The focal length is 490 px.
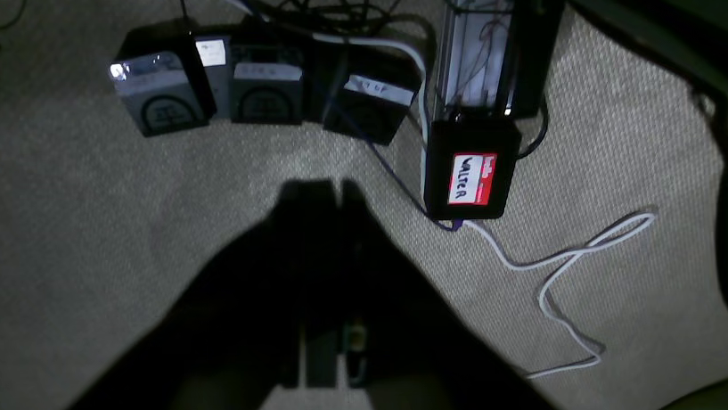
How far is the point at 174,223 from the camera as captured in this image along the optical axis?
2.009 feet

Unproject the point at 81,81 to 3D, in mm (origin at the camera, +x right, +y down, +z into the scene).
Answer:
(-305, -133, 494)

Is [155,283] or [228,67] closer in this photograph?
[228,67]

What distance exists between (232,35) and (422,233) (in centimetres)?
34.2

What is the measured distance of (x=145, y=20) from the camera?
46.2 centimetres

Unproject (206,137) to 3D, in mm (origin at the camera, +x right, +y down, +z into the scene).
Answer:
(-185, -78, 550)

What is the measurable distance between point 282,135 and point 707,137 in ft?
1.574

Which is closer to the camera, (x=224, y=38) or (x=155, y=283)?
(x=224, y=38)

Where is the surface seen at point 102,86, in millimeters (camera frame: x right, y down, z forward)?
(-284, -129, 501)

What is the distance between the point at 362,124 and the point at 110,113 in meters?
0.283

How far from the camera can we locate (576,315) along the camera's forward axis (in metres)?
0.746

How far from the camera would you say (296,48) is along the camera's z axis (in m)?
0.487

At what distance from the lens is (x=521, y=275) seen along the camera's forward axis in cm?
70.0

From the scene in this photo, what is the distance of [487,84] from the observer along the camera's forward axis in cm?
48.0

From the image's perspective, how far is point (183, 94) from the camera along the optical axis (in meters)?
0.493

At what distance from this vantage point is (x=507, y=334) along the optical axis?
2.533 feet

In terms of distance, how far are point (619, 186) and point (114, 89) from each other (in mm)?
597

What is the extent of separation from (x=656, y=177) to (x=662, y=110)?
0.288 feet

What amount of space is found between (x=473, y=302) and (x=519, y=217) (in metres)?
0.162

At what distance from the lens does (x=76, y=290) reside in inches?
26.34

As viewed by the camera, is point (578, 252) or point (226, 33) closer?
point (226, 33)
